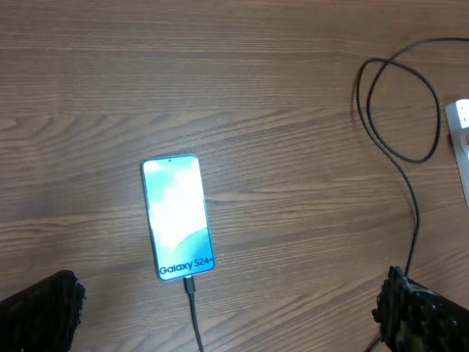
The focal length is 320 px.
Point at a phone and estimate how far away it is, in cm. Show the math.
Location: (172, 177)
Edges: (169, 157), (186, 275)
Apparent size = √((186 − 169)² + (275 − 157)²) = 119 px
True size ≈ 15.7 cm
Depth = focal length × true size ÷ apparent size = 320 × 15.7 ÷ 119 = 42.2 cm
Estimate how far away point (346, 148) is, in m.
0.533
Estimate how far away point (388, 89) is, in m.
0.583
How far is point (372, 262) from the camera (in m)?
0.521
